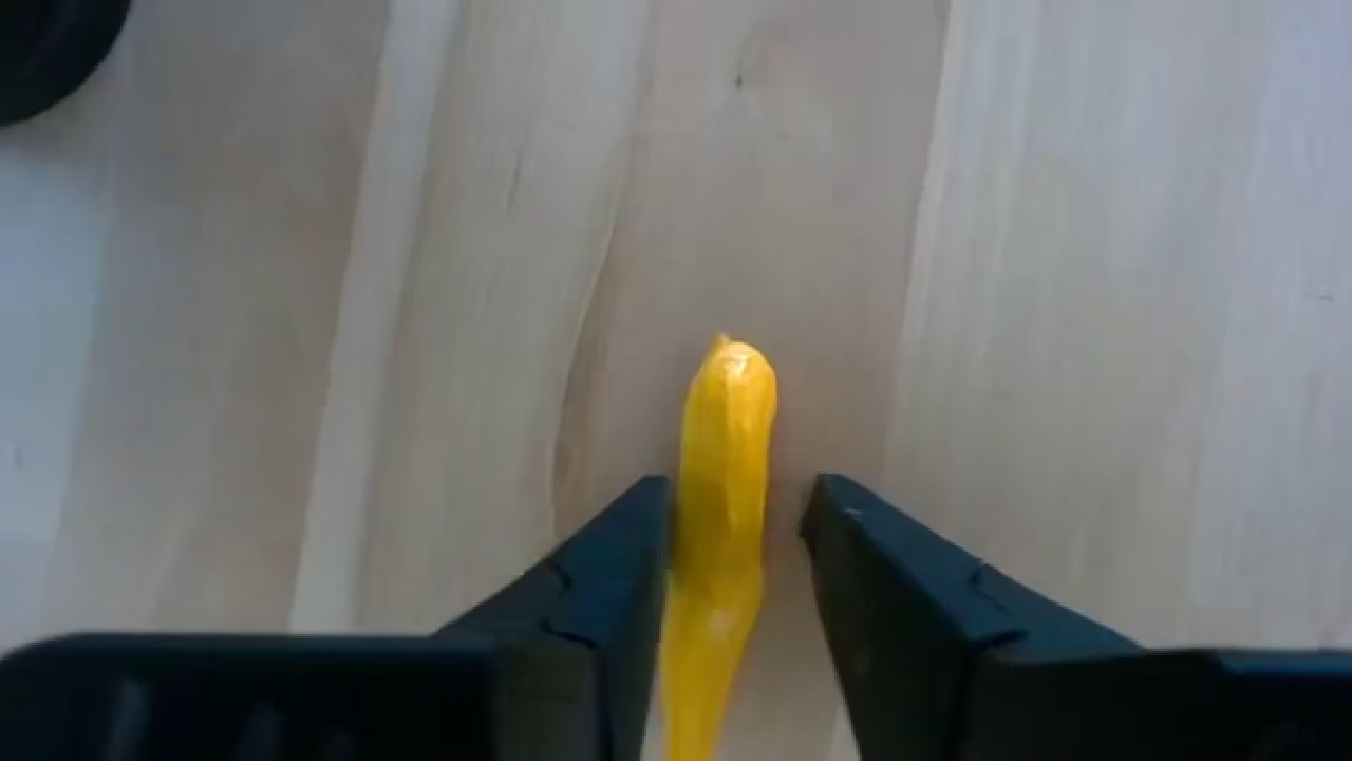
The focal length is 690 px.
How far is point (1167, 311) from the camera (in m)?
0.089
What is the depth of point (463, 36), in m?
0.095
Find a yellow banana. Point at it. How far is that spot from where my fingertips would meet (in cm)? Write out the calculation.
Where the fingertips would meet: at (745, 507), depth ≈ 11.0 cm
Yellow banana: at (715, 578), depth ≈ 8.6 cm
Ahead = object depth − fingertip depth = 8.6 − 11.0 = -2.4 cm
Right of the fingertips ≈ -0.6 cm
Down from the fingertips ≈ 0.5 cm
Total distance = √(ahead² + right² + down²) = √((-2.4)² + (-0.6)² + 0.5²) = 2.5 cm
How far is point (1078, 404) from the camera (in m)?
0.090
